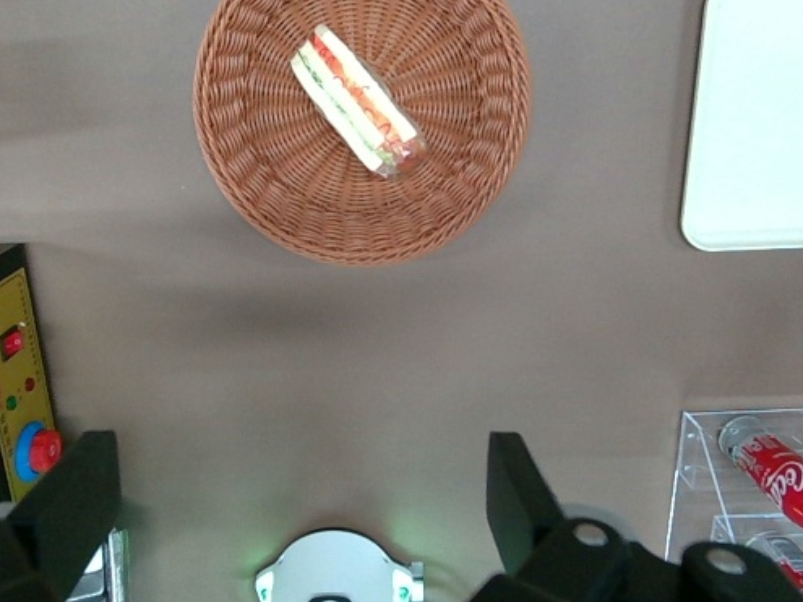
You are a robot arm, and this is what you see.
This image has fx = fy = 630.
When resizing the outline of the basket @ (x=257, y=174) to match the sandwich @ (x=354, y=104), would a scale factor above 1 be an error?
=> yes
Is the basket @ (x=257, y=174)'s pixel x-coordinate less than half the image width?
=> yes
If only a small saucer is free to put one down on, which would fit on it more easily, the sandwich @ (x=354, y=104) or the basket @ (x=257, y=174)?
=> the sandwich
